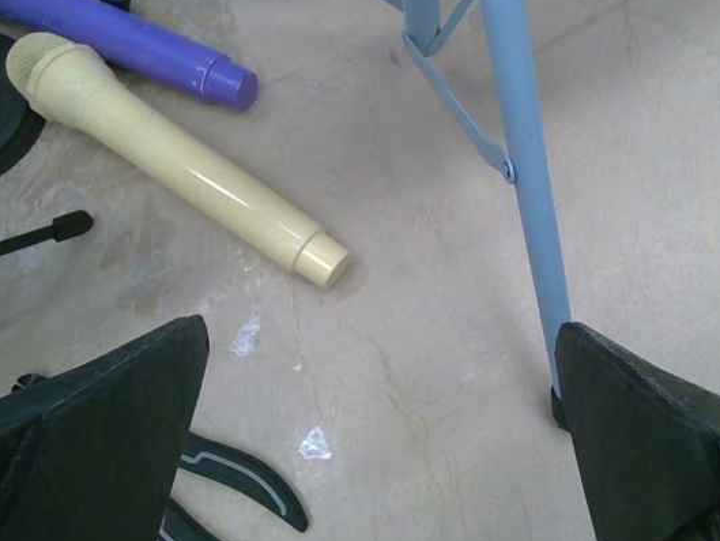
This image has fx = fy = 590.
Prompt: Would you be wrong to say the tan microphone is in neither the centre nor the right of the picture?
Response: No

Prompt: Which sideways direction, left or right, would not bring the gripper nearer to the tan microphone as the camera sees it?
Response: Right

